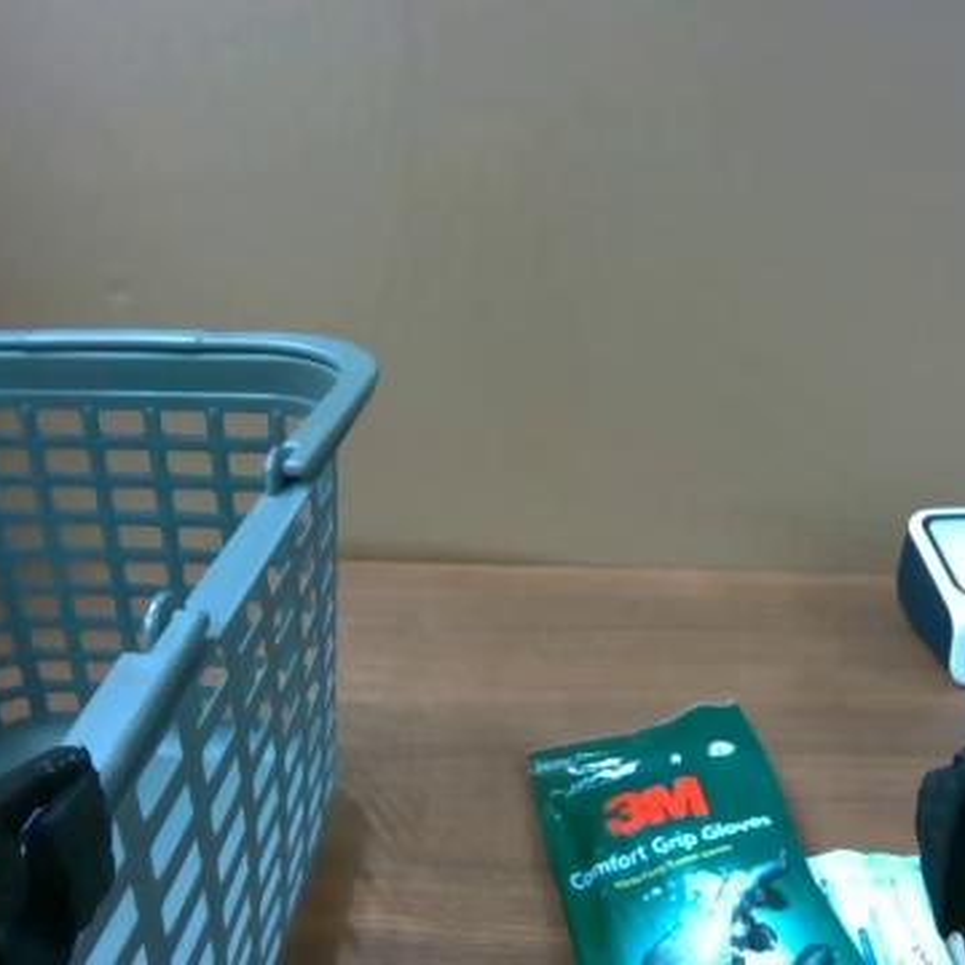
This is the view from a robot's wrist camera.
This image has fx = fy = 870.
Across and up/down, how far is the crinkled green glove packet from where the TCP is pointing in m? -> right 0.08 m and down 0.30 m
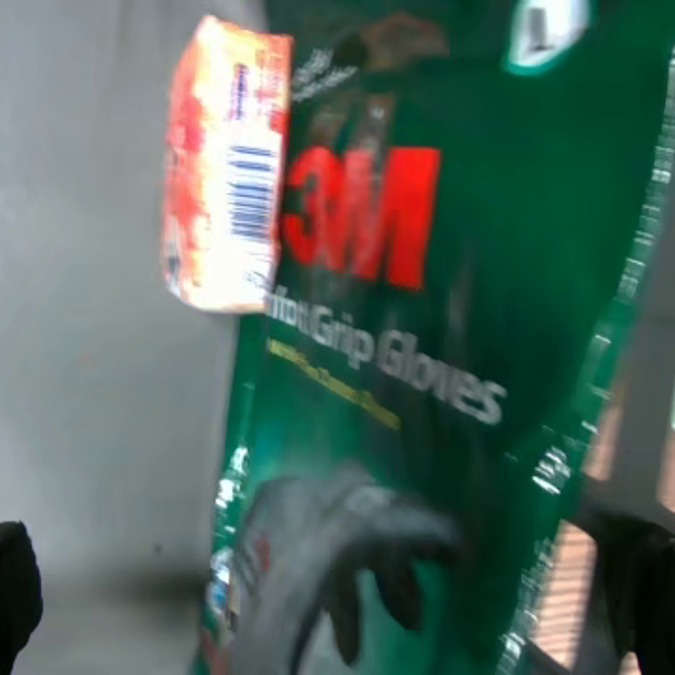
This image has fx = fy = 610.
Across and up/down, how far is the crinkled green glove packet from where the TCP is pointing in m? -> right 0.03 m and up 0.06 m
